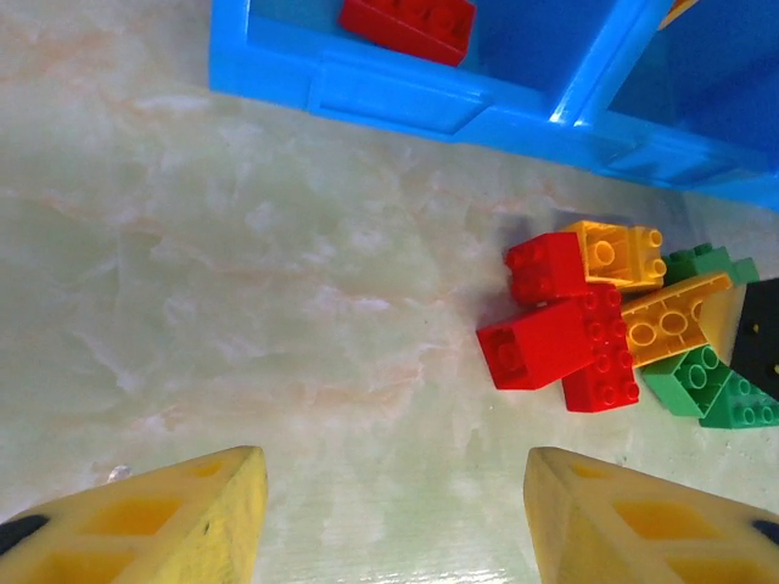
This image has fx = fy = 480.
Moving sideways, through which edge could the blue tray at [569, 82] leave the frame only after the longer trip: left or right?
left
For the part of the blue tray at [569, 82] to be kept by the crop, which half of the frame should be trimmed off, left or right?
left
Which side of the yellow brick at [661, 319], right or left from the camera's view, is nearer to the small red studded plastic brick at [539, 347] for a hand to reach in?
left
